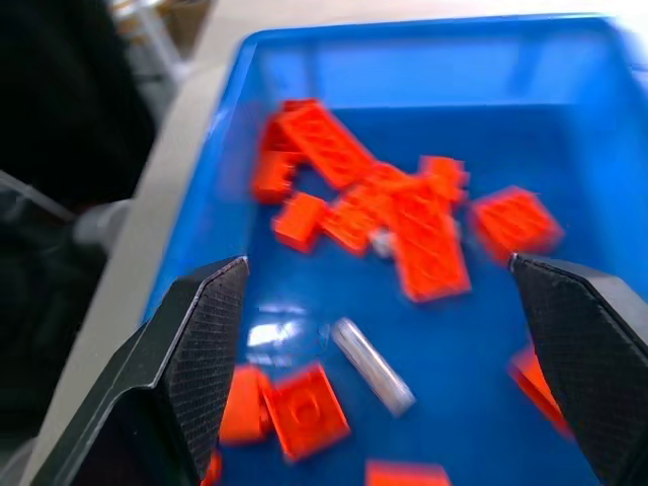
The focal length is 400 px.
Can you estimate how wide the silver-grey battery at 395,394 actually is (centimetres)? ~1.2 centimetres
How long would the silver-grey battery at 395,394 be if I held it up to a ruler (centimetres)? ~4.9 centimetres
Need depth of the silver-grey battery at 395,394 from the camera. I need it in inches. ~6.8 inches
